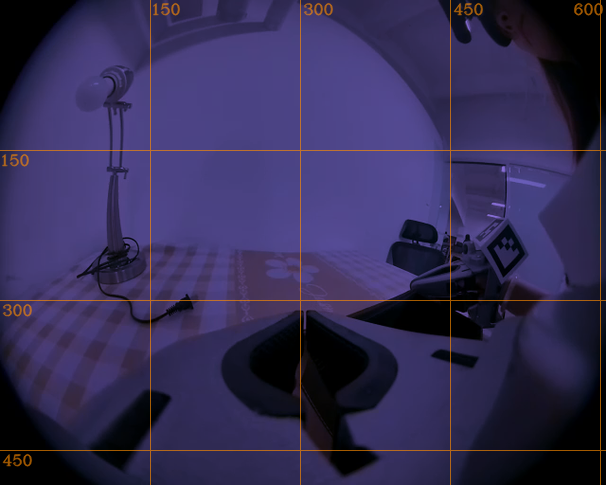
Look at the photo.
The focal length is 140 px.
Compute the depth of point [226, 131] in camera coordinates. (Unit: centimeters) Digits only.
38.7

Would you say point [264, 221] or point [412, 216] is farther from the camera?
point [412, 216]

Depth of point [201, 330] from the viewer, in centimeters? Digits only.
16.6

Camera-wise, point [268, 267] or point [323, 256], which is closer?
point [268, 267]

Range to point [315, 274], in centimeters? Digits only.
43.1

